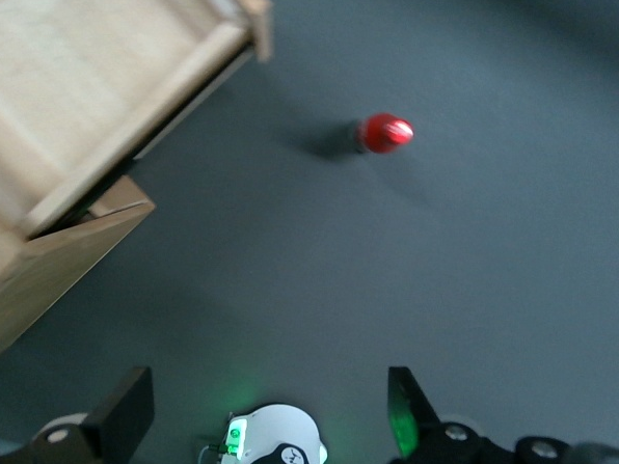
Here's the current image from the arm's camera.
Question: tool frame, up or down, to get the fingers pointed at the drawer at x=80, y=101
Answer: up

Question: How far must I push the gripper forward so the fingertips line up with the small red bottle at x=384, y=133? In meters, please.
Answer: 0.314 meters

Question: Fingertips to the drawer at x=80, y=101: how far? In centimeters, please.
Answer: 31.6 centimeters

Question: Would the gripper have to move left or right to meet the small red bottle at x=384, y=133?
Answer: right

